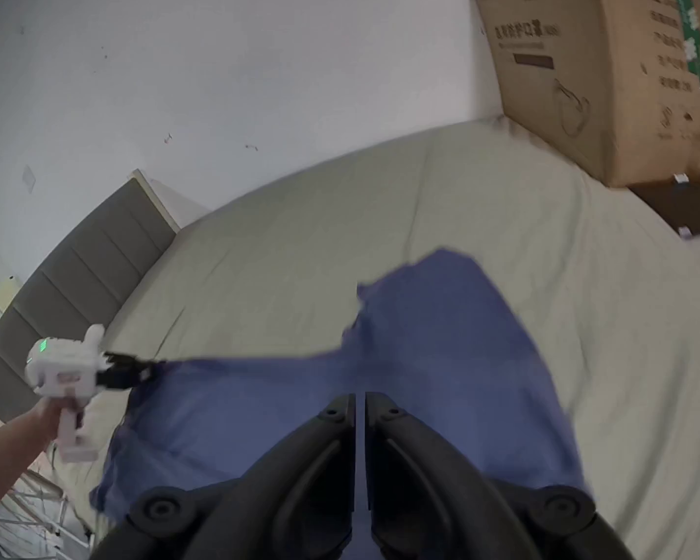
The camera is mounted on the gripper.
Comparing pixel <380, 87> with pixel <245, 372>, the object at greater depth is pixel <380, 87>.
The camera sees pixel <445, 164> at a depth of 587 millimetres.
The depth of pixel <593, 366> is 189 millimetres.
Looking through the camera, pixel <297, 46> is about 687 millimetres away.
